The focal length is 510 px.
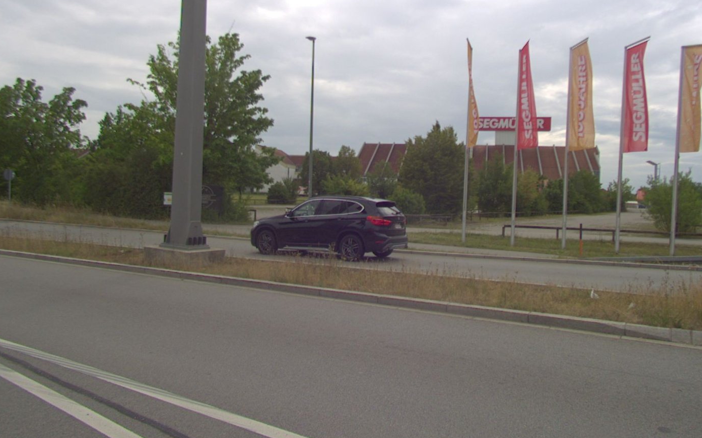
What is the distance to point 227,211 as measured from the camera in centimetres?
2855

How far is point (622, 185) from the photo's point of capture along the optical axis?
19732 millimetres

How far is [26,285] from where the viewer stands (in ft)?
29.2

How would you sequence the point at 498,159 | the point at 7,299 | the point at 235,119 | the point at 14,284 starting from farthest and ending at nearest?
the point at 498,159 > the point at 235,119 > the point at 14,284 > the point at 7,299

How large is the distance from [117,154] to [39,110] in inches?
328

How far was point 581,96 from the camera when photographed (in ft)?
63.0

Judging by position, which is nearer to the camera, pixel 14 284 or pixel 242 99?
pixel 14 284

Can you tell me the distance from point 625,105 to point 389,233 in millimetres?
13561

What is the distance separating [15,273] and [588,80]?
18952mm

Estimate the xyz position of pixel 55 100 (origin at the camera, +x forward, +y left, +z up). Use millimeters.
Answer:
(36870, 21461, 8397)

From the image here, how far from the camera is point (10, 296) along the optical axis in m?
7.89

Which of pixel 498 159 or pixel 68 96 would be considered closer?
pixel 68 96

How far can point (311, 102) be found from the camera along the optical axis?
855 inches

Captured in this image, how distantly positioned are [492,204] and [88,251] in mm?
56659

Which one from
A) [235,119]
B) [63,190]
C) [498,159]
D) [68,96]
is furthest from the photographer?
[498,159]

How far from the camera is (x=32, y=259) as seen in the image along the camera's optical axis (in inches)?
484

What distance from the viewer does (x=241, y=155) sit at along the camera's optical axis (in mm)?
26048

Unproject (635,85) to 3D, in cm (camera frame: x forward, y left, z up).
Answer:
(1903, -1095, 496)

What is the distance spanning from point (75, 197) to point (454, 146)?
29142 mm

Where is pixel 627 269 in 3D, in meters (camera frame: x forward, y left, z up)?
(11.24, -6.17, -1.09)

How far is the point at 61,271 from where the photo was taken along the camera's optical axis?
403 inches

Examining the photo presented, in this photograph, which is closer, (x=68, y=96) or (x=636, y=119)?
(x=636, y=119)

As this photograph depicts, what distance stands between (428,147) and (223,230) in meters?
26.0
